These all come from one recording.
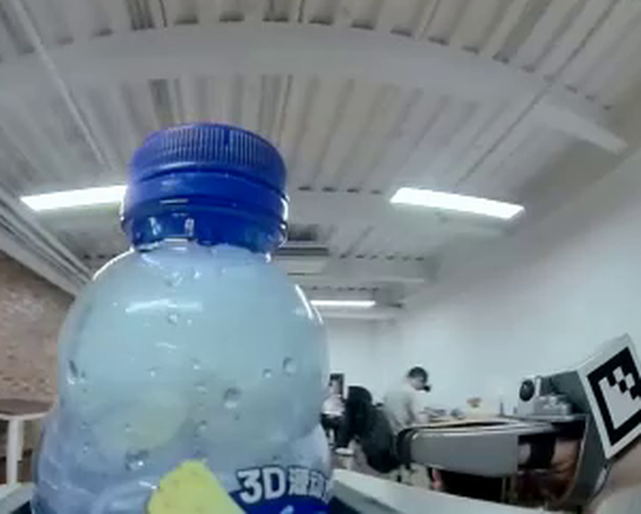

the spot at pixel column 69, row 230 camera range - 3.20 metres.
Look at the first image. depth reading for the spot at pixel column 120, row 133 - 2.12 metres.
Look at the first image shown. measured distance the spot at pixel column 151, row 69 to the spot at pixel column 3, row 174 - 2.07 metres.
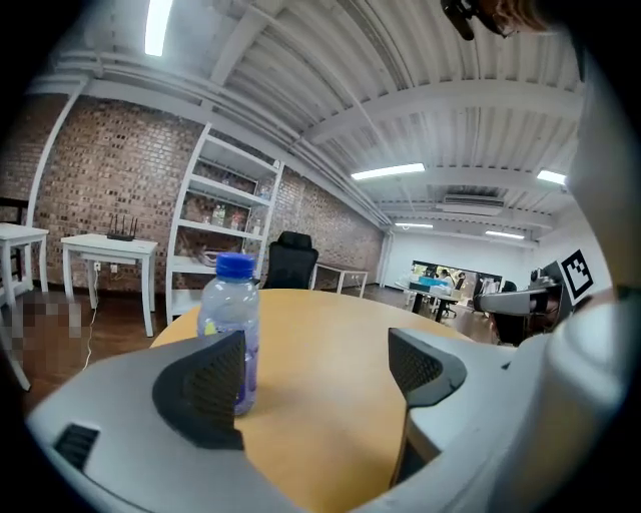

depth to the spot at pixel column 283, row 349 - 0.34 metres.
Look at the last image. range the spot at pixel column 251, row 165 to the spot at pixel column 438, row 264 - 5.93 metres.
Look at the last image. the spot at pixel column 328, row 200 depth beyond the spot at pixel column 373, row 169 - 1.31 metres.
